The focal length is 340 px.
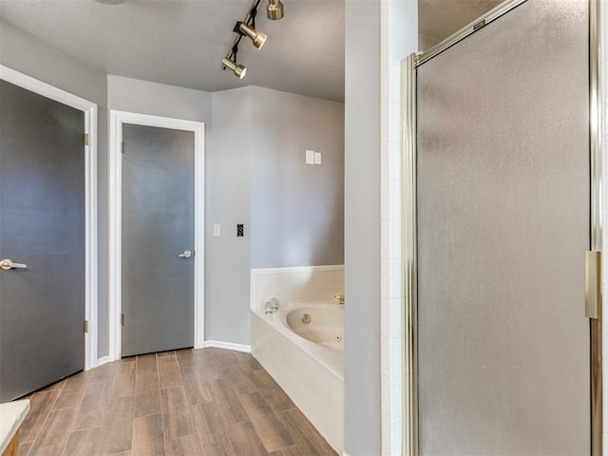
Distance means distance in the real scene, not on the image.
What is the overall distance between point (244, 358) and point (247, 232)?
1057 mm

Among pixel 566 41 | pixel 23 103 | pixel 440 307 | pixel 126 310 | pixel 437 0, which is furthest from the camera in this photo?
pixel 126 310

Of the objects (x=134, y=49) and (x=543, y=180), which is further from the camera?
(x=134, y=49)

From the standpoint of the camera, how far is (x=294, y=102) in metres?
3.12

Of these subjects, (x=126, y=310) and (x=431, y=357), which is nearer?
(x=431, y=357)

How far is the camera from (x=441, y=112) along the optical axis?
108cm

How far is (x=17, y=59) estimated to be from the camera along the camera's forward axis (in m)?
2.14

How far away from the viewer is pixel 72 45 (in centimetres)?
229

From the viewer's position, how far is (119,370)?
8.50 feet

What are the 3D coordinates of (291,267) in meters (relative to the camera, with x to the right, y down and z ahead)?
(-0.12, 0.36, 3.12)

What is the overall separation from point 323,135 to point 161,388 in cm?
247

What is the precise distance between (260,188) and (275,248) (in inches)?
21.4

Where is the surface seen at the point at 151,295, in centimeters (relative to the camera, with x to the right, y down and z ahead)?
(-130, 58, 290)

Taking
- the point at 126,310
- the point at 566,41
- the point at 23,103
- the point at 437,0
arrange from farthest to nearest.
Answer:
the point at 126,310
the point at 23,103
the point at 437,0
the point at 566,41

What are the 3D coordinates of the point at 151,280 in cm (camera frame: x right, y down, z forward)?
(-130, 45, 289)

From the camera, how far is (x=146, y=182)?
9.38 ft

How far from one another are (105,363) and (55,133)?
1783 mm

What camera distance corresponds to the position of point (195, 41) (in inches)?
87.4

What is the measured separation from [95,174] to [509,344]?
9.42ft

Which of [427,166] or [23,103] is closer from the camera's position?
[427,166]

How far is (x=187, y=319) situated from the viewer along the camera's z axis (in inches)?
119

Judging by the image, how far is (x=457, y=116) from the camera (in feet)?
3.36

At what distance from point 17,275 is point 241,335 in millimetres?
1656
